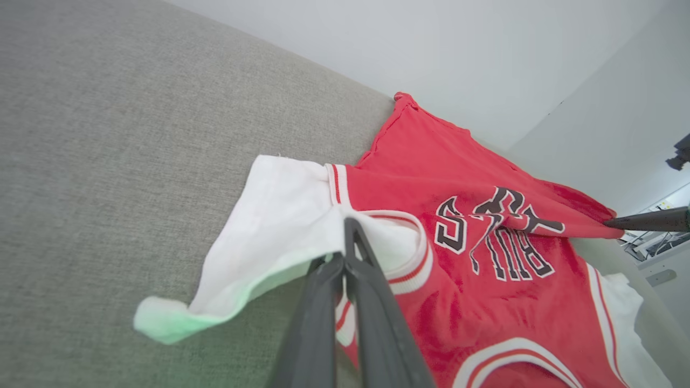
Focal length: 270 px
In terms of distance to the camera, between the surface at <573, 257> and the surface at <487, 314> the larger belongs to the surface at <573, 257>.
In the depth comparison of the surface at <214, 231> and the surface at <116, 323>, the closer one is the surface at <116, 323>.
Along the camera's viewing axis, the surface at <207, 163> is 0.169 m out.
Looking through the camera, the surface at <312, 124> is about 0.243 m away.
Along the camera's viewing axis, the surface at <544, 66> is 0.607 m out.
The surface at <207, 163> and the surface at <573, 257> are 0.364 m apart.
